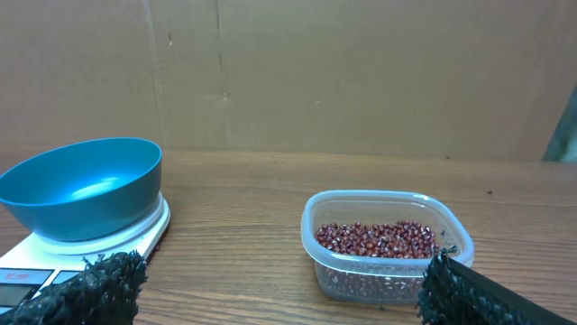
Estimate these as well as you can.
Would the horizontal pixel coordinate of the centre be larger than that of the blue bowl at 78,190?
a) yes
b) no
a
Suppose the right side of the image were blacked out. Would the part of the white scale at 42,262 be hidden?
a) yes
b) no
b
